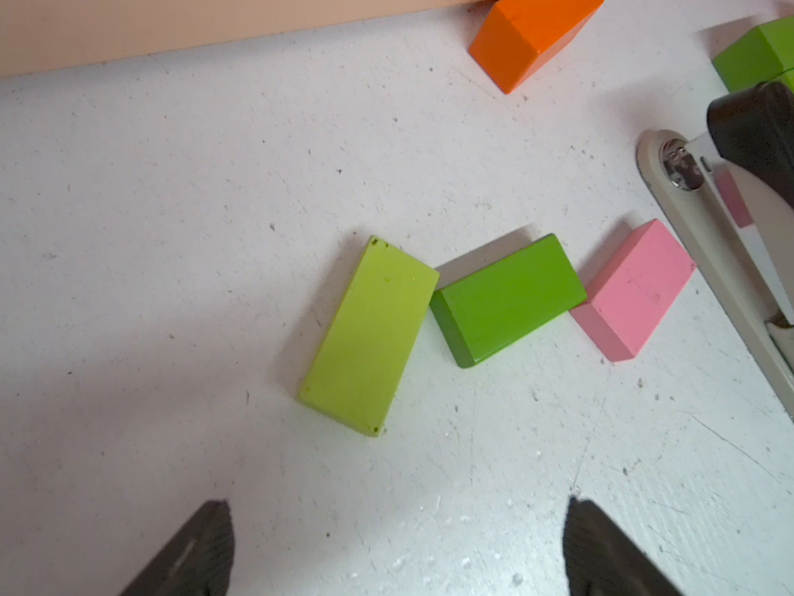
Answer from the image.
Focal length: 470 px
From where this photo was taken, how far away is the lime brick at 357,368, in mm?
roughly 158 millimeters
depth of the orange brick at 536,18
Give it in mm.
roughly 211 millimeters
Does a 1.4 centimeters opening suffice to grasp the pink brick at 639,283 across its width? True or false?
false
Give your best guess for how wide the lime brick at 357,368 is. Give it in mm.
roughly 29 millimeters
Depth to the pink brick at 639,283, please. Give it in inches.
roughly 8.0 inches
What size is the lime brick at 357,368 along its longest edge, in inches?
roughly 2.3 inches
